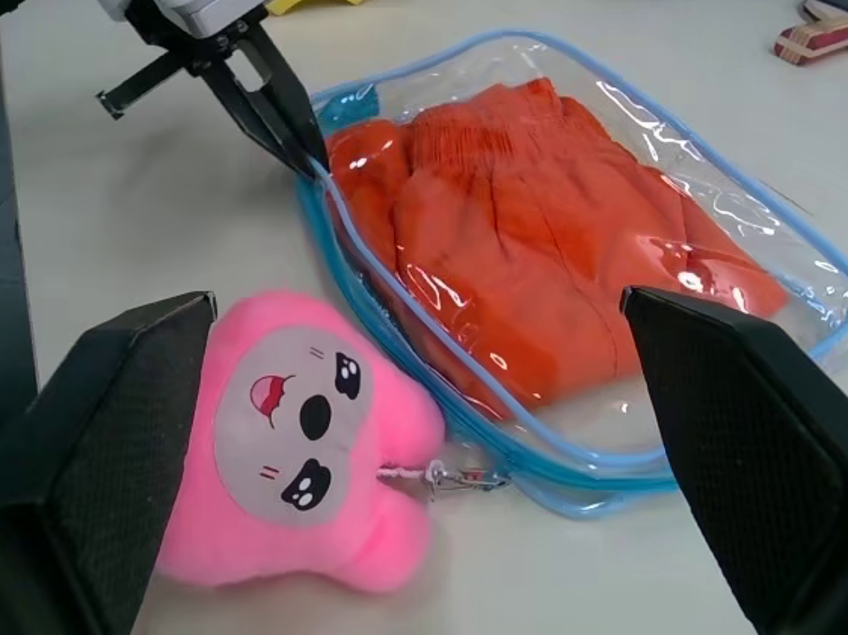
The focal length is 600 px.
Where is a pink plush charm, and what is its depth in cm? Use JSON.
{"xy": [304, 412], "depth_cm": 17.5}
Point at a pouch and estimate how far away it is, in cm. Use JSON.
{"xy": [507, 186], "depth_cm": 27.7}
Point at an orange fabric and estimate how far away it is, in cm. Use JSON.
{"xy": [512, 216], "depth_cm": 26.6}
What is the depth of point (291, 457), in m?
0.168
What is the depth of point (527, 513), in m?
0.202
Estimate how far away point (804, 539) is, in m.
0.060
